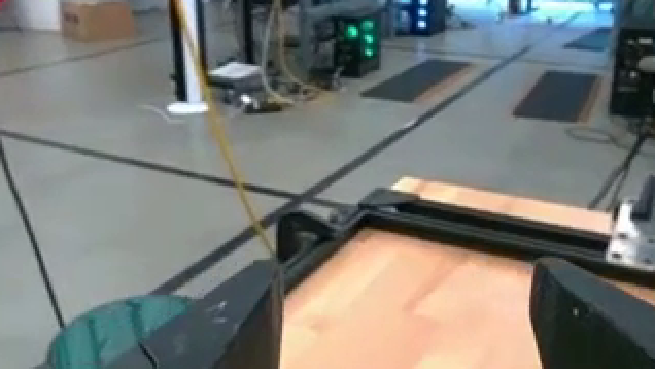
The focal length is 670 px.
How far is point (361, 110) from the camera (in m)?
4.56
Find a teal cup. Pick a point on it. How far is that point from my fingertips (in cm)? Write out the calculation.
Where the fingertips would meet: at (402, 298), depth ≈ 11.0 cm
Teal cup: at (108, 334), depth ≈ 36.7 cm
Ahead = object depth - fingertip depth = 36.7 - 11.0 = 25.7 cm
Right of the fingertips ≈ -13.9 cm
Down from the fingertips ≈ 6.6 cm
Straight-line distance = √(ahead² + right² + down²) = √(25.7² + (-13.9)² + 6.6²) = 30.0 cm
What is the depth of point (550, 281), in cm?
9.8
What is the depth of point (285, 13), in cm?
542.9
